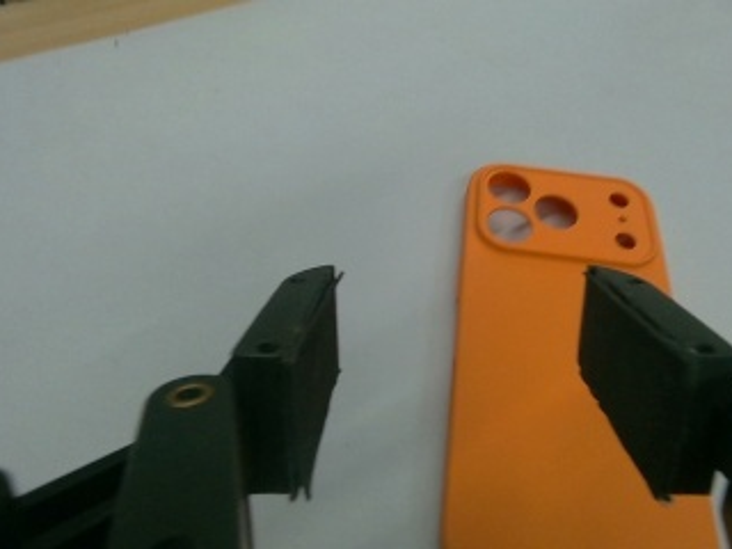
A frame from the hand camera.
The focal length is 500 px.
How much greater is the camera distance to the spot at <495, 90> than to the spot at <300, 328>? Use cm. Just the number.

16.6

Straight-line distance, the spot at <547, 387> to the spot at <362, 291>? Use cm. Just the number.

7.3

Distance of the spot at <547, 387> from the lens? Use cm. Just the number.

15.0

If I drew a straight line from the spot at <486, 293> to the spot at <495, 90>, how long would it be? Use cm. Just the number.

12.8

